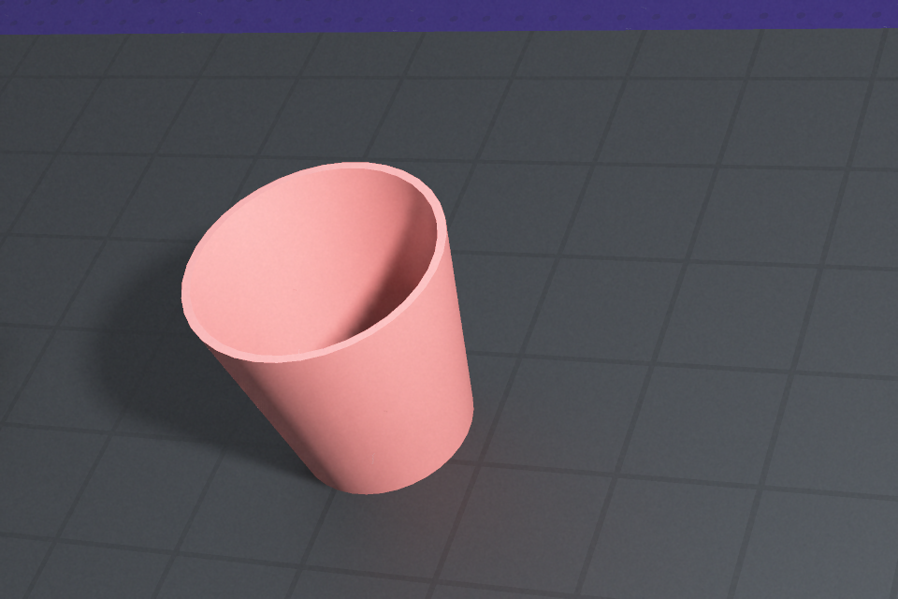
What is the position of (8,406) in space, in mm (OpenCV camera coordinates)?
(-167, 41, 794)

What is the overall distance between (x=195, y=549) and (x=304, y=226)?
117mm

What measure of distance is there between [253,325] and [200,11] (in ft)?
4.913

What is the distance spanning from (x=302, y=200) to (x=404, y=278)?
4.5 cm

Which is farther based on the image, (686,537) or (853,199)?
(853,199)

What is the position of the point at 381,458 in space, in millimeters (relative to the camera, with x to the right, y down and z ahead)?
(-22, 53, 694)

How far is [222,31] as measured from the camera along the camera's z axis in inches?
84.06

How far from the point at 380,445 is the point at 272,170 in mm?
195

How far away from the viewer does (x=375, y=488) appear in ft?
2.327

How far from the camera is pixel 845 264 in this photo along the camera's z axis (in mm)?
727

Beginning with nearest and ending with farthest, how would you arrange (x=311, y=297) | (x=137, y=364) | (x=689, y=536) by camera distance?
1. (x=689, y=536)
2. (x=311, y=297)
3. (x=137, y=364)

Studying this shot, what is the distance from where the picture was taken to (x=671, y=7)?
6.440 ft

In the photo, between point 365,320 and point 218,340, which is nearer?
point 218,340

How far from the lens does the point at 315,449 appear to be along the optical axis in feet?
2.278

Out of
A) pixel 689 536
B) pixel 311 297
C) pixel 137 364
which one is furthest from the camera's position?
pixel 137 364

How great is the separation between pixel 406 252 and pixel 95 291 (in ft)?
0.549

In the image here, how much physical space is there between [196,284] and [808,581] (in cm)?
21.9

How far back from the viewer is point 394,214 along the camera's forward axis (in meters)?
0.708

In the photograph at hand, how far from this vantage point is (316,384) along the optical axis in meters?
0.657

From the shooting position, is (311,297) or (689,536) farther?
(311,297)

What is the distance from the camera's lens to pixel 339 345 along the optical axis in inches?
25.43

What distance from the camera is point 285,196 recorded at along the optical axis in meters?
0.711

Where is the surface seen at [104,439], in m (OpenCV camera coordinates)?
(-0.126, 0.051, 0.767)
